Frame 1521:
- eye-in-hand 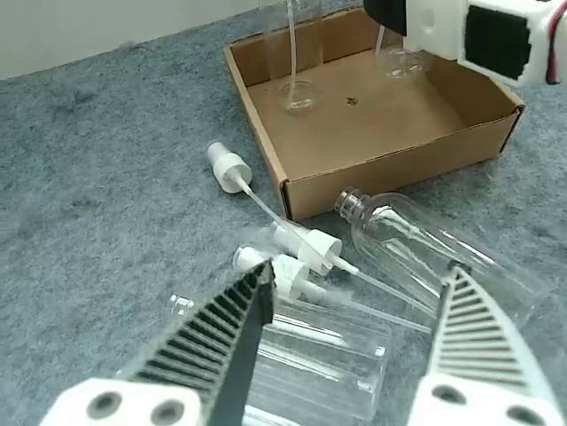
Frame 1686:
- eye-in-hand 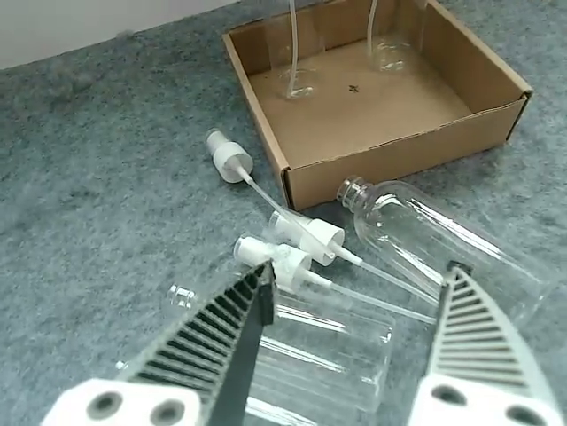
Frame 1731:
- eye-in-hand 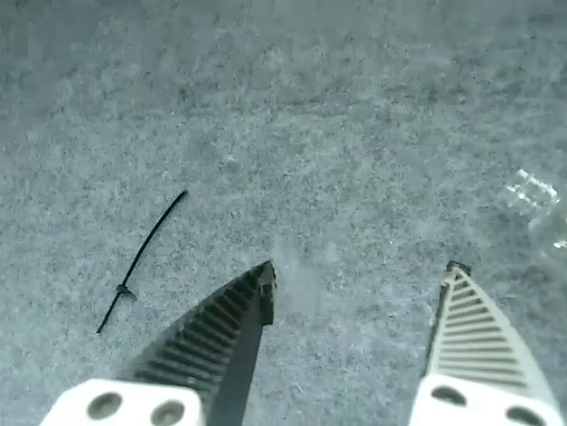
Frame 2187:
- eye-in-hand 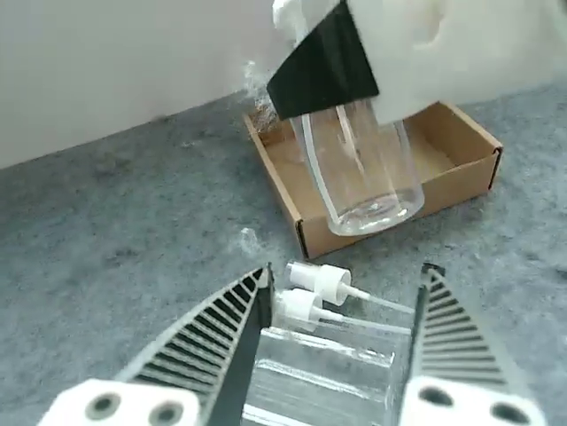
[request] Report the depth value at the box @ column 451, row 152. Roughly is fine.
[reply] 33 cm
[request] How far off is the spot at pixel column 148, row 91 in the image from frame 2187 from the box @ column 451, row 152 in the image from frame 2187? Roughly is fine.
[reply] 32 cm
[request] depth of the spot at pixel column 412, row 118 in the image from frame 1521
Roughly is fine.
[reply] 30 cm
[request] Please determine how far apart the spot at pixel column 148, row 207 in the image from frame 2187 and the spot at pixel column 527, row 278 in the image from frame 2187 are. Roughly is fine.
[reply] 30 cm
